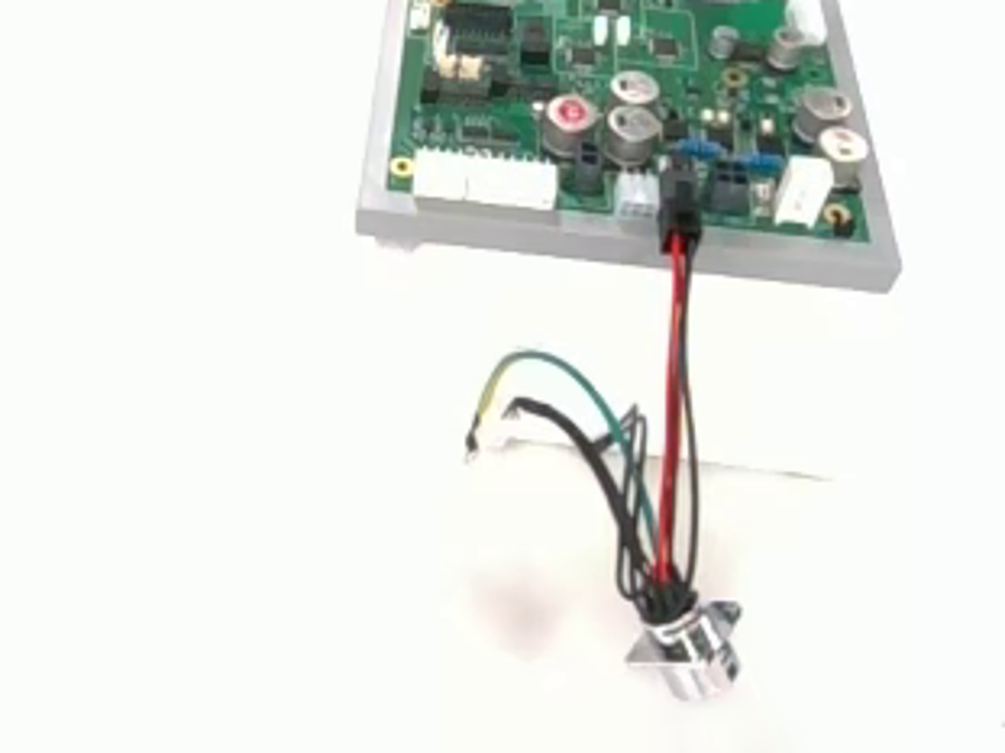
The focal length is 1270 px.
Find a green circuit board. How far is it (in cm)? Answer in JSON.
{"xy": [725, 88], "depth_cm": 50.9}
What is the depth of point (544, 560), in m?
0.531
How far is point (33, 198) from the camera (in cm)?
64.4
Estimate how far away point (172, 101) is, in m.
0.697
